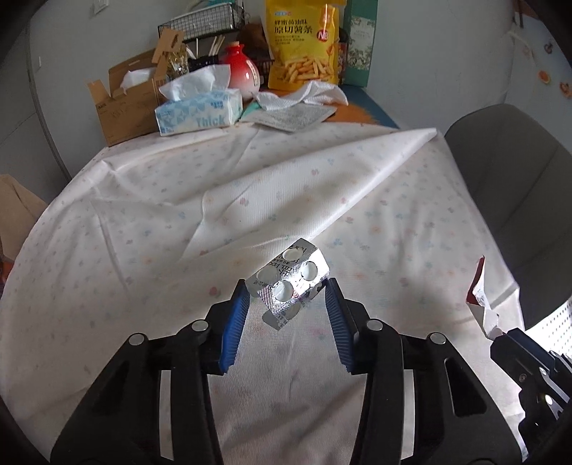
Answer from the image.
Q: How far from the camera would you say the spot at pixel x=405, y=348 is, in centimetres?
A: 6.7 centimetres from the camera.
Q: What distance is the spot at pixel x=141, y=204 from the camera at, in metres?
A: 0.209 metres from the camera.
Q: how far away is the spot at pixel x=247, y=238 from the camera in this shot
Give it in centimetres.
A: Roughly 16.9 centimetres.
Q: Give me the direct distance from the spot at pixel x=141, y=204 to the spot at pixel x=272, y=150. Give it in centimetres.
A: Roughly 17.3 centimetres.
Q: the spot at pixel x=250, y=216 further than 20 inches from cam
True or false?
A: false
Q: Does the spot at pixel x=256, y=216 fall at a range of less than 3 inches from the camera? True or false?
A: false
